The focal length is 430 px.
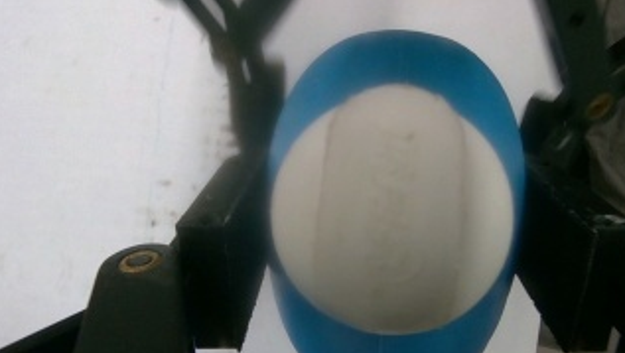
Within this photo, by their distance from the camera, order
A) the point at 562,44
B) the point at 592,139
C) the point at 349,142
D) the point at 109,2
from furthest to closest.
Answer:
1. the point at 592,139
2. the point at 109,2
3. the point at 562,44
4. the point at 349,142

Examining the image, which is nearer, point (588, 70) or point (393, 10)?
point (588, 70)

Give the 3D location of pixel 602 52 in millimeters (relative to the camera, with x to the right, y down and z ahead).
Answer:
(70, -30, 97)

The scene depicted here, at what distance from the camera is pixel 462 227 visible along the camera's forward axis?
71 millimetres

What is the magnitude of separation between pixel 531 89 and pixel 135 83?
298 millimetres

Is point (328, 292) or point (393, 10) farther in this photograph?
point (393, 10)

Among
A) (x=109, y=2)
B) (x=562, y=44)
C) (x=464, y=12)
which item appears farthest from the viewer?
(x=109, y=2)

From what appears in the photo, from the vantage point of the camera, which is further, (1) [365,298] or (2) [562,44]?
(2) [562,44]

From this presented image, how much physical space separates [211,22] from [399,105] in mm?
63

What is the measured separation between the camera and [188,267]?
0.08 m

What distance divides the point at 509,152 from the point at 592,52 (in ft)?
0.14

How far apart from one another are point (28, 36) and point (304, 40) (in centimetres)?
21.8

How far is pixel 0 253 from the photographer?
0.35m

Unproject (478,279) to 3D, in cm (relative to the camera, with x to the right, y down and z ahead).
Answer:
(2.9, 1.8, 7.4)

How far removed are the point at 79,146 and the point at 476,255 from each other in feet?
1.12

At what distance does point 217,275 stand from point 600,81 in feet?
0.33

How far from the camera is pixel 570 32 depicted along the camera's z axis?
0.311ft

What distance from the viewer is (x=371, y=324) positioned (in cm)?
7.7

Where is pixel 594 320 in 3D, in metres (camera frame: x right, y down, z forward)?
(0.050, 0.025, 0.072)

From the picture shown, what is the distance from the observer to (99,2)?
13.37 inches

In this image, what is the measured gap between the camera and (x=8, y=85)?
1.145 feet

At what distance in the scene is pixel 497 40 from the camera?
304 mm

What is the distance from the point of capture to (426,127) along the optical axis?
0.07 meters
